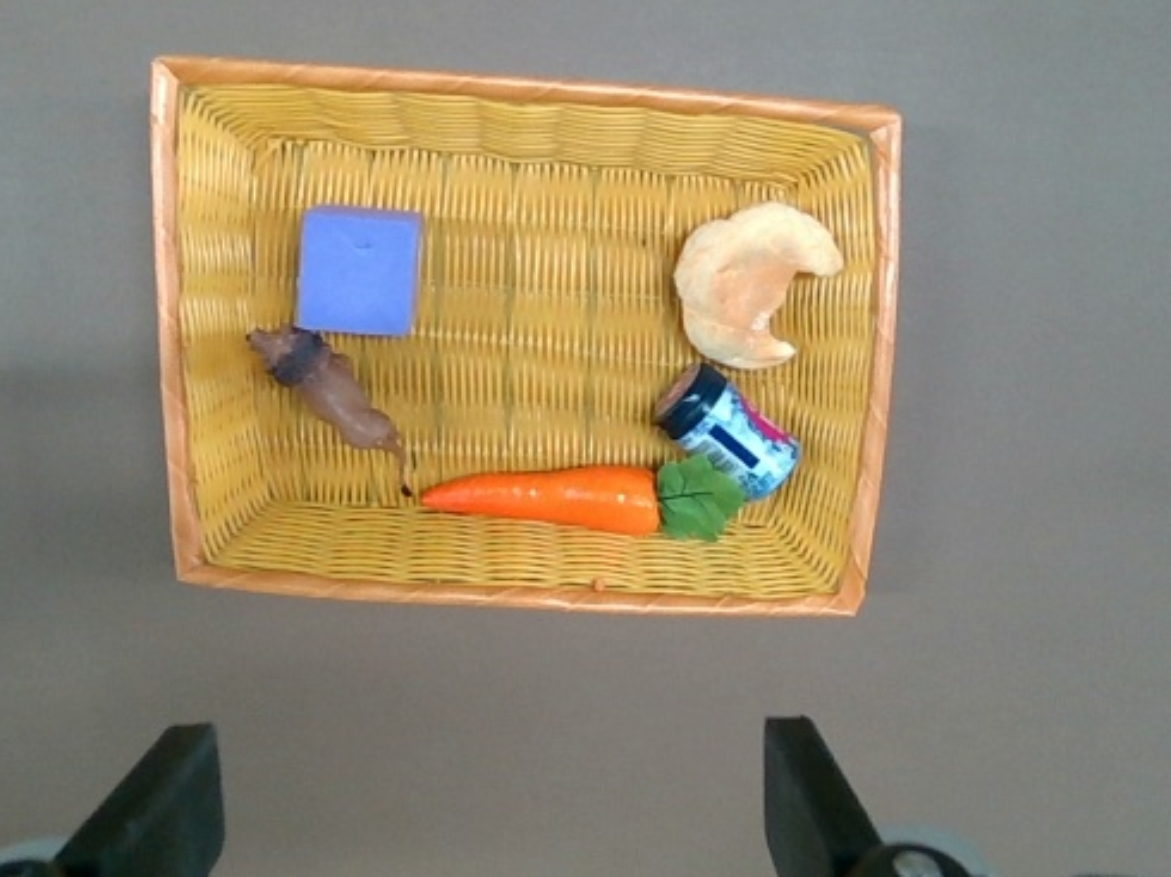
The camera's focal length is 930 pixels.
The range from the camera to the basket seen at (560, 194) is 53.8 cm.
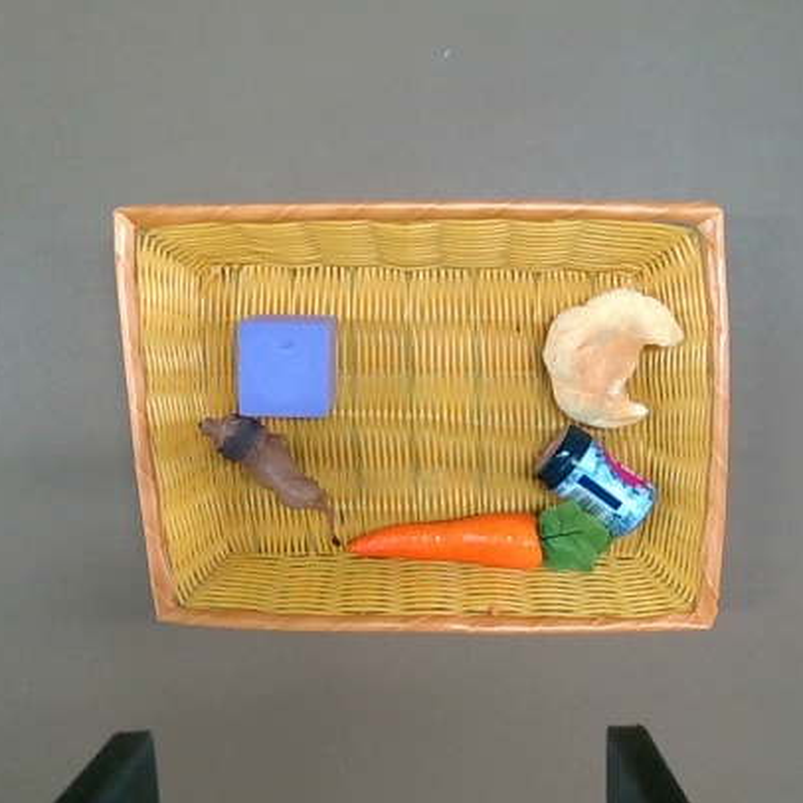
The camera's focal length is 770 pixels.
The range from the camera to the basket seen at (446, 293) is 54.6 cm.
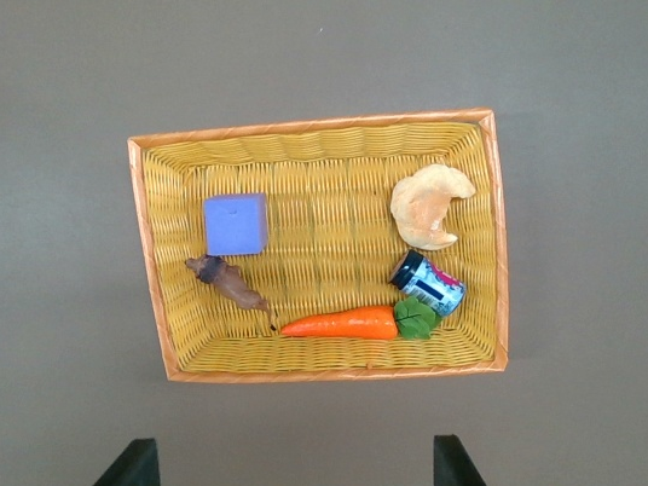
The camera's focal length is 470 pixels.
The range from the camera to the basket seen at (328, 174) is 55.1 cm.
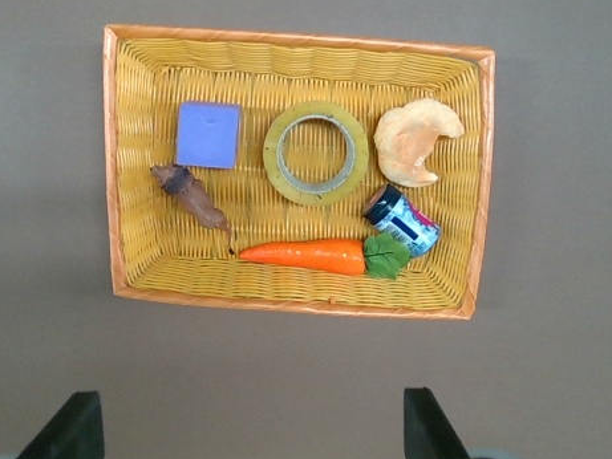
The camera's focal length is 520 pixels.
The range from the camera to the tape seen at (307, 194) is 57.2 cm.
